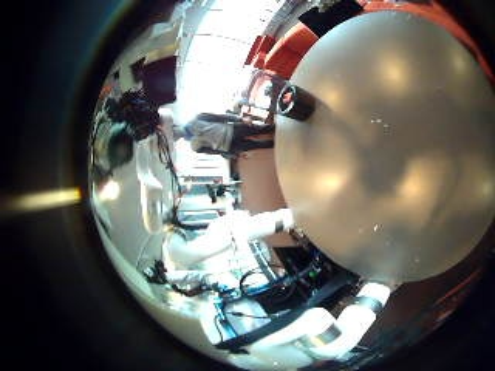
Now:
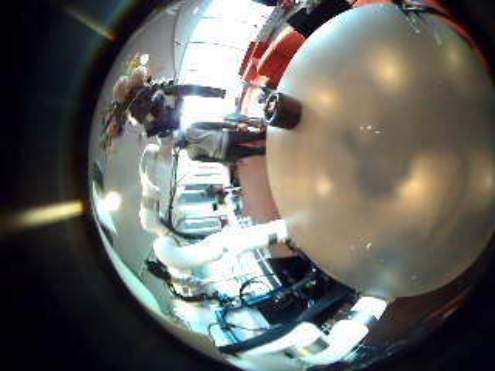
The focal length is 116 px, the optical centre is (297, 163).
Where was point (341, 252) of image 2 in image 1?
[345, 239]
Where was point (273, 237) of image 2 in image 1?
[279, 225]
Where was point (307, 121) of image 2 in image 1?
[318, 114]
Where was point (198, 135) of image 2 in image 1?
[203, 127]
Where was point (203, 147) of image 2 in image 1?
[207, 139]
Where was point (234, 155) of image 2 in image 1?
[238, 148]
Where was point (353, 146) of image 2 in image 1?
[362, 139]
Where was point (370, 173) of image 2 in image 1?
[376, 164]
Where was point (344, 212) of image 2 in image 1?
[350, 199]
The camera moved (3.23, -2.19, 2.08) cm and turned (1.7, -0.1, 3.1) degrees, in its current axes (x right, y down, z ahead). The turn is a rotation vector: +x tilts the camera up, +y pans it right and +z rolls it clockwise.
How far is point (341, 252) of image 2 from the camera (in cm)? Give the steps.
Match in image 1: (345, 239)
Lens distortion: too large to triangulate
Estimated depth ≈ 24.3 cm
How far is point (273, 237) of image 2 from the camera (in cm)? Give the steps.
Match in image 1: (279, 225)
Lens distortion: too large to triangulate
Estimated depth ≈ 41.3 cm
